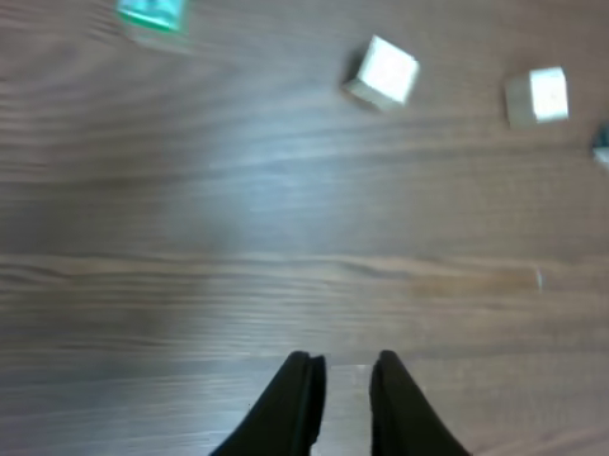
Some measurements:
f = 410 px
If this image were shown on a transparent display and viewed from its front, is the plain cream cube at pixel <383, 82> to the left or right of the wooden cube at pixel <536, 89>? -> Left.
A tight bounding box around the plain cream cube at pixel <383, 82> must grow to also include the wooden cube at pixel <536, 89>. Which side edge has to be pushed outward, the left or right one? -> Right.
